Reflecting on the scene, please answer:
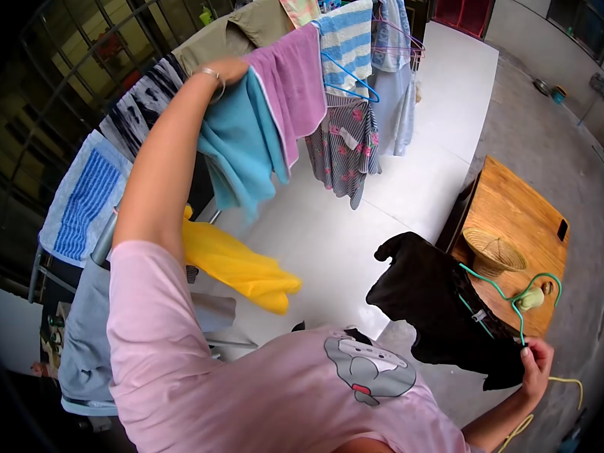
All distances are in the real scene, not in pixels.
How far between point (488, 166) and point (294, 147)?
125.8 centimetres

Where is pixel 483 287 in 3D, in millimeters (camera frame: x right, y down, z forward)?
(948, 344, 923)

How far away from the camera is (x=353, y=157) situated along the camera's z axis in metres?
0.803

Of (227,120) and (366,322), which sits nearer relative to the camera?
(227,120)

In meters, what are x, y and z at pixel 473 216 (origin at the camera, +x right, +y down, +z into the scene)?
(0.948, -0.045, 1.030)

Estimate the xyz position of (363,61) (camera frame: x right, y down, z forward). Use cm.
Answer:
(20.8, -58.9, 65.1)

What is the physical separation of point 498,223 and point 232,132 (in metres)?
1.392

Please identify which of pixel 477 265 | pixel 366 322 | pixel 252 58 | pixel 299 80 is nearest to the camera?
pixel 252 58

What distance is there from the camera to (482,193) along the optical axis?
3.406 feet

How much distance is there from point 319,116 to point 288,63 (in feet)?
0.822

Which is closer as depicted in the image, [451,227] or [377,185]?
[451,227]

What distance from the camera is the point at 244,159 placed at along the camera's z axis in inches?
18.22

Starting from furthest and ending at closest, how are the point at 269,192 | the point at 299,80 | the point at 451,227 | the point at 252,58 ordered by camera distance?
the point at 451,227
the point at 269,192
the point at 299,80
the point at 252,58

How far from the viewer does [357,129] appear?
26.12 inches

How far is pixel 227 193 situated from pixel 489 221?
1320 millimetres

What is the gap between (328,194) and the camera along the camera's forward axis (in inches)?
65.28

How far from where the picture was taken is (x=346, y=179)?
100.4 centimetres

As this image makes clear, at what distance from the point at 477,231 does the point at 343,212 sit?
906 mm

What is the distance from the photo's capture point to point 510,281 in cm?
82.4

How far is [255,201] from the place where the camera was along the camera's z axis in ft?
1.901

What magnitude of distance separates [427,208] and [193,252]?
5.429 ft

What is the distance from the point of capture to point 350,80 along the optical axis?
2.222 feet

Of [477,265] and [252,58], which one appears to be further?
[477,265]
